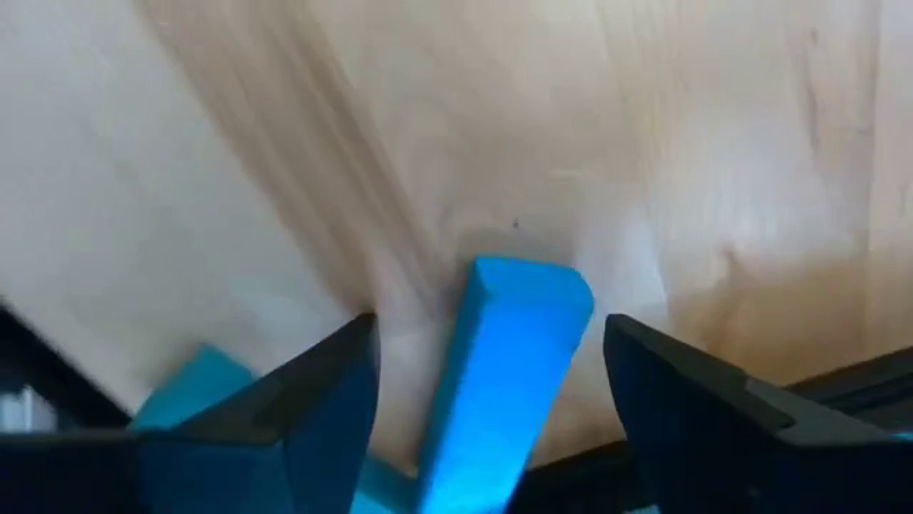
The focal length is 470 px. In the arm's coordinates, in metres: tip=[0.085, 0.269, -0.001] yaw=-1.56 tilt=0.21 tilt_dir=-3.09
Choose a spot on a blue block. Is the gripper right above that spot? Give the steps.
Blue block: at (509, 356)
Spot straight below the gripper: (500, 334)
Error right in the image ~ 0.001 m
Error up in the image ~ 0.004 m
Image right, in the arm's axes = (cos(yaw), sin(yaw)) = (cos(-1.56), sin(-1.56)) = (0.011, -1.000)
Image up, in the arm's axes = (-sin(yaw), cos(yaw)) = (1.000, 0.011)
Move = error right * image right + error up * image up = 0.001 * (0.011, -1.000) + 0.004 * (1.000, 0.011) = (0.004, -0.001) m
Target = tip + move = (0.085, 0.269) + (0.004, -0.001) = (0.089, 0.268) m
Length of the move = sqrt(0.004**2 + (-0.001)**2) = 0.004 m
Lined up (within 0.02 m)? 0.004 < 0.02, so yes
